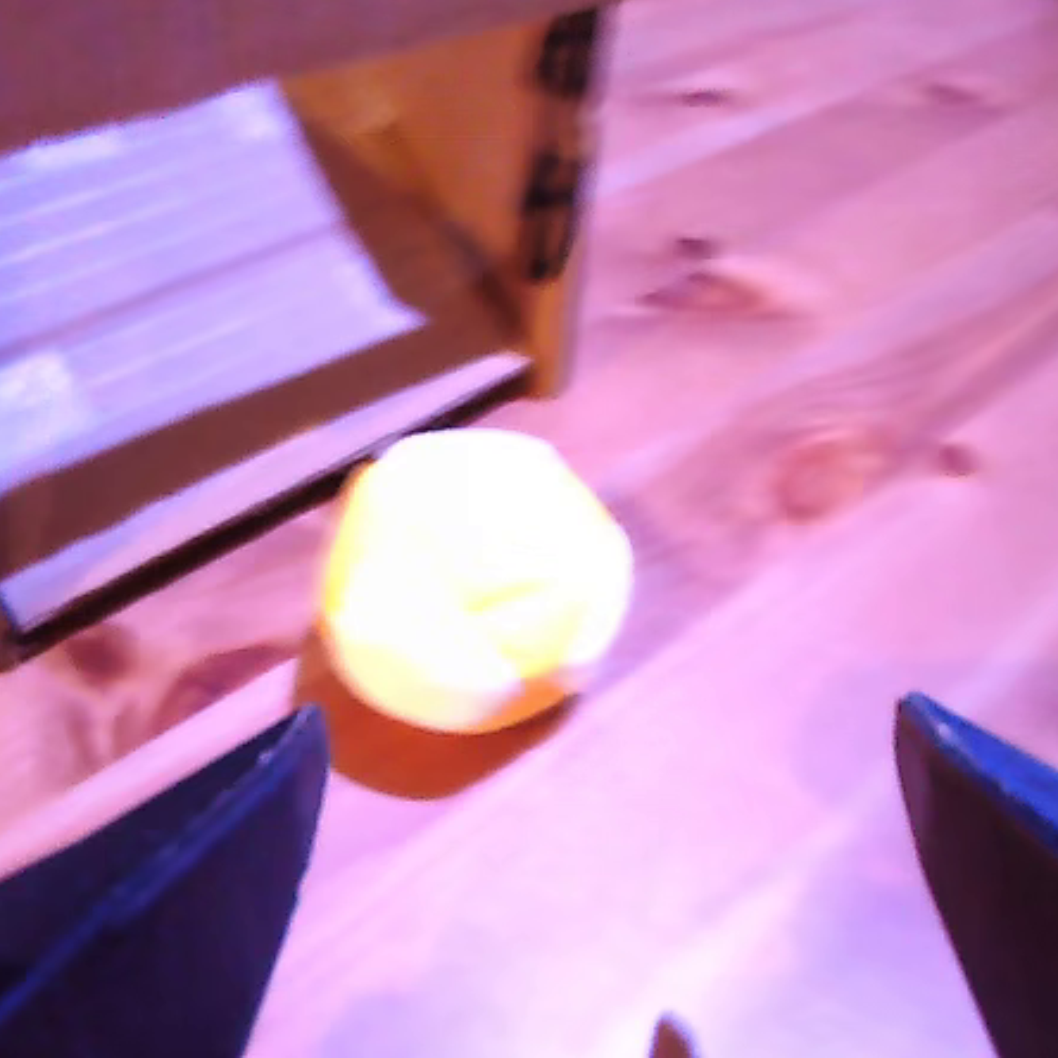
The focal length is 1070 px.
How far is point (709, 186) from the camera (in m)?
0.366
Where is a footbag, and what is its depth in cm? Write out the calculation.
Position in the image: (476, 581)
Opposite edges: (437, 729), (516, 433)
Size in pixels = √((516 - 437)² + (729 - 433)²) = 306 px
True size ≈ 5.8 cm
Distance from the camera = focal length × true size / size in pixels = 1070 × 5.8 / 306 = 20.3 cm
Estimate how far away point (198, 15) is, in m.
0.160
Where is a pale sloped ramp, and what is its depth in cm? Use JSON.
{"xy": [110, 300], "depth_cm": 26.4}
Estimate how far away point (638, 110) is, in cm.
40.0
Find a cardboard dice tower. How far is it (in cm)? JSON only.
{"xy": [158, 15], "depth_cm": 15.6}
